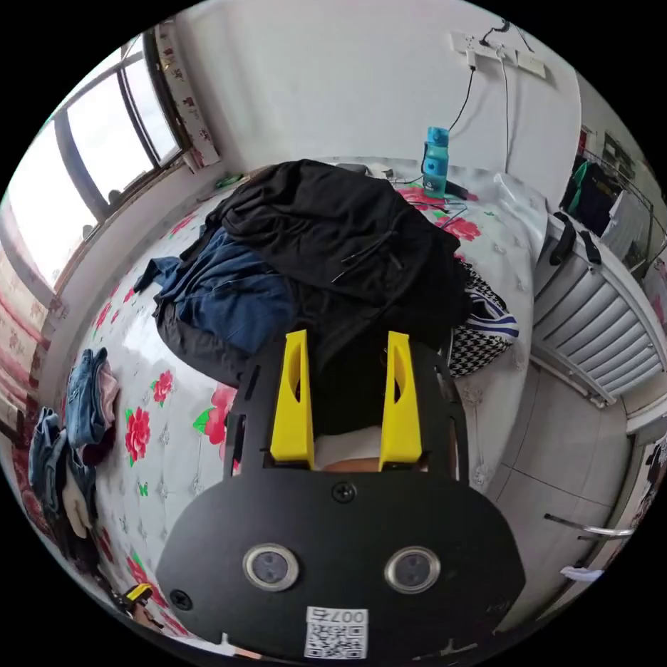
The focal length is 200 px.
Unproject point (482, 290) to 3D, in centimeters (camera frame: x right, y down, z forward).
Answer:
(30.1, -8.8, 33.3)

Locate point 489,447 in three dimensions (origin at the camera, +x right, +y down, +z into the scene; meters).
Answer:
(0.246, 0.179, 0.226)

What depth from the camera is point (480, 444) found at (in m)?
0.23

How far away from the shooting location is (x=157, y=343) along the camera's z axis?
49.1 centimetres

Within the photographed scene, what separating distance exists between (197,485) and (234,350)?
0.30 m

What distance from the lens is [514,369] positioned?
27.2cm

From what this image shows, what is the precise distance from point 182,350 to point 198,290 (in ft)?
0.51

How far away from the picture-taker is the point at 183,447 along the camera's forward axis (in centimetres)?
31.8

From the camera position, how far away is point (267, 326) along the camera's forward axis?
33.8 centimetres

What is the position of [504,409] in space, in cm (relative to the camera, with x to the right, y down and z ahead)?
(28.8, 12.7, 24.6)

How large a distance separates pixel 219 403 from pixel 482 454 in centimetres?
48.6

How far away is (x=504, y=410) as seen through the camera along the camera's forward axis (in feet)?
0.81

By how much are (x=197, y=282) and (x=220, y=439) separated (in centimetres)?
36.1

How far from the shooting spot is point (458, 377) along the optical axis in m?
0.29

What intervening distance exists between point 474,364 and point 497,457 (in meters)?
0.16

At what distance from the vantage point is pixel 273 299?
351 mm

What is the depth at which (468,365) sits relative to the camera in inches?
10.88

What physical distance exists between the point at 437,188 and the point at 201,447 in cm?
102.7
